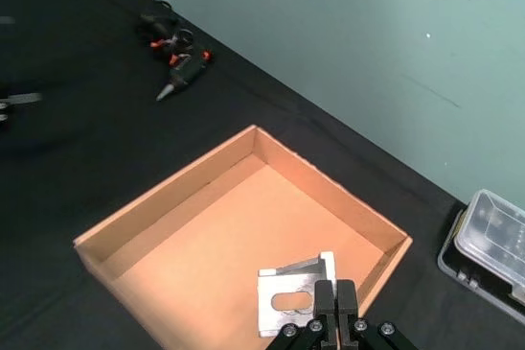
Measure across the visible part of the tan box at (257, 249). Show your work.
True size ≈ 21.1 cm
Opposite edges: (143, 326), (347, 191)
Apparent size = √((347 - 143)² + (326 - 191)²) = 245 px
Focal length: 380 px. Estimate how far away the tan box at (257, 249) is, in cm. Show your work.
Distance = focal length × true size / apparent size = 380 × 21.1 / 245 = 32.7 cm
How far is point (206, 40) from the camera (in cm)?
56.1
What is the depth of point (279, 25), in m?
0.842
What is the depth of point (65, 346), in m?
0.269
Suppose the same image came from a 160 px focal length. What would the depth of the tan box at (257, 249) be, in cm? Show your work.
Distance = focal length × true size / apparent size = 160 × 21.1 / 245 = 13.8 cm
